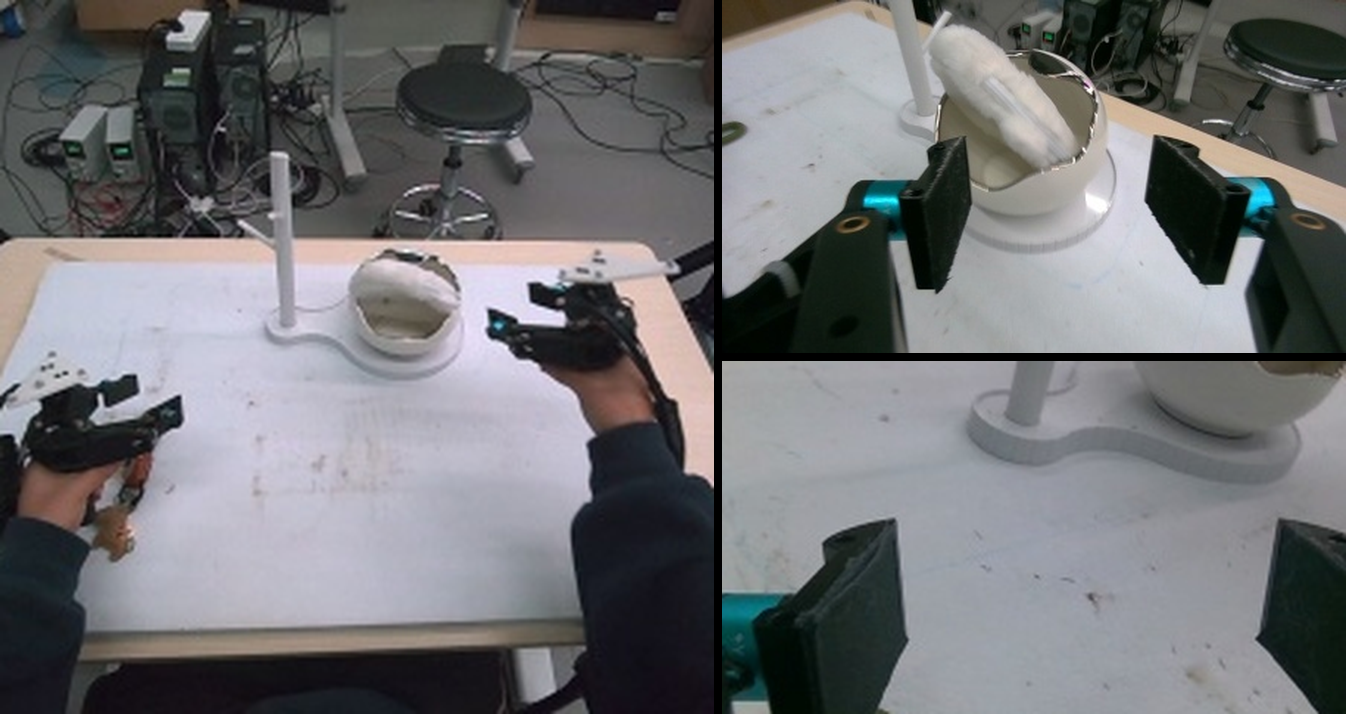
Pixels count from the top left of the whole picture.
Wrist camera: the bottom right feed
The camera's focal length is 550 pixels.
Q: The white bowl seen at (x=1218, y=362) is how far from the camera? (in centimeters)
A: approximately 30.2 centimeters
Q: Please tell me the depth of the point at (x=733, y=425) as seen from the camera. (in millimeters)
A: approximately 265 millimeters
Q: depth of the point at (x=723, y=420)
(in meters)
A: approximately 0.267 meters
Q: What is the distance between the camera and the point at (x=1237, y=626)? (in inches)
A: approximately 9.5 inches
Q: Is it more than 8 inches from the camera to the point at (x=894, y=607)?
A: nope
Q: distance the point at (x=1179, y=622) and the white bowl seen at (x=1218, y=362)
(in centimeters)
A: approximately 15.4 centimeters
